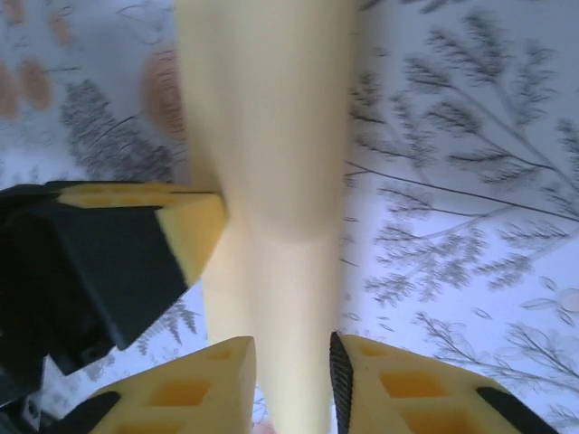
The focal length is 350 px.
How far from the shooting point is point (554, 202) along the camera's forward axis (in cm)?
10.6

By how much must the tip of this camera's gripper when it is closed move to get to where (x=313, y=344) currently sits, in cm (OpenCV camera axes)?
(0.9, 2.3, 6.8)

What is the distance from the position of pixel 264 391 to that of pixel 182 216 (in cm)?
11.4

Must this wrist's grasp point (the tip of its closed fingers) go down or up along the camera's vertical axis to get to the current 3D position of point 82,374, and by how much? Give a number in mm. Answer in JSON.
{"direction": "down", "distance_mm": 103}

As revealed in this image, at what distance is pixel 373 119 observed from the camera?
0.403ft

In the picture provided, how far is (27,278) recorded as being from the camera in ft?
0.383

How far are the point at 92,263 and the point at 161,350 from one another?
13.6 centimetres

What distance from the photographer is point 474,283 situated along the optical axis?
0.125 metres

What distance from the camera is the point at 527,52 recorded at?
97 mm

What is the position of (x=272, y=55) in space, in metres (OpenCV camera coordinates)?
(-0.007, -0.059, 0.129)

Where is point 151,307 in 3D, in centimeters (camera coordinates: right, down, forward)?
(-5.4, 3.5, 13.5)

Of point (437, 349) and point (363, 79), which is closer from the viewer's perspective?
point (363, 79)

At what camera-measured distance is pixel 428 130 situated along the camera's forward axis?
0.116m

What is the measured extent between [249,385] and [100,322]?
0.254 feet

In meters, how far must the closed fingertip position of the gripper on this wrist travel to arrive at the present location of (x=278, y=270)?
0.063

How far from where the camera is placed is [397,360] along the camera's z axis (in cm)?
7.4

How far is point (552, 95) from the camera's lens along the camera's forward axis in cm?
9.8

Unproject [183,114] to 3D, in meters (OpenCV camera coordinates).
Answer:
(-0.049, -0.046, 0.160)

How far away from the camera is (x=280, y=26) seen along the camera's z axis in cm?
12.5

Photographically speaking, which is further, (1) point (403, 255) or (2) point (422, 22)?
(1) point (403, 255)

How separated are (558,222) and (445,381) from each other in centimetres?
7.4

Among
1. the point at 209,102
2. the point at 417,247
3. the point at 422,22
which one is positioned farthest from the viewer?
the point at 209,102

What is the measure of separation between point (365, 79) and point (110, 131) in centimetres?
13.8

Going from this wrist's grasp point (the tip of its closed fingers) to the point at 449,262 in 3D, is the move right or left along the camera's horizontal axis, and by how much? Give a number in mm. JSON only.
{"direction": "right", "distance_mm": 55}

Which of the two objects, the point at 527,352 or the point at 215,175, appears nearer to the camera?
the point at 527,352

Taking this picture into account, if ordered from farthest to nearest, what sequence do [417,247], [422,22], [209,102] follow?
[209,102] > [417,247] > [422,22]

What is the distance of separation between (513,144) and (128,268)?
13.4cm
